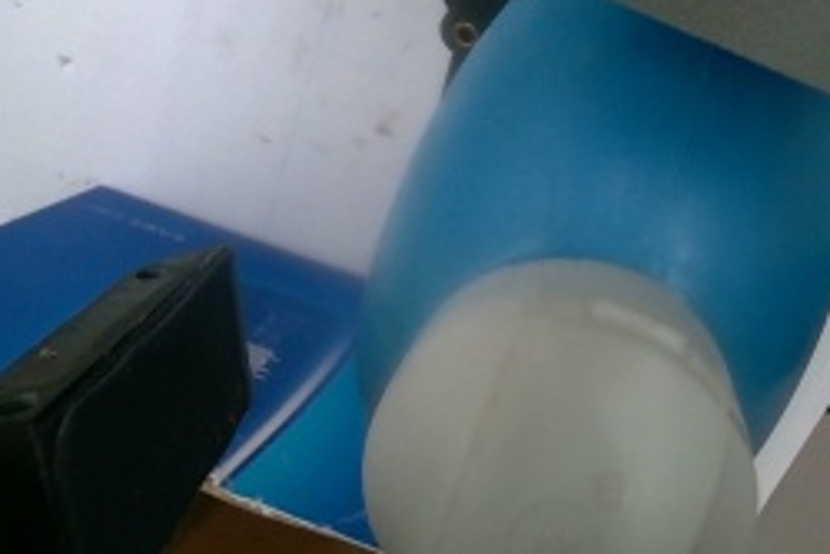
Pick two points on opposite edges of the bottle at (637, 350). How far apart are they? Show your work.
Real size: about 5.5 cm
Edges: (378, 263), (786, 401)
Size in the image = sqrt((786 - 378)^2 + (401 - 263)^2) = 431 px
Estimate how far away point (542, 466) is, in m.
0.05
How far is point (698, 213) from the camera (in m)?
0.07
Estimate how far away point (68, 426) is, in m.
0.07
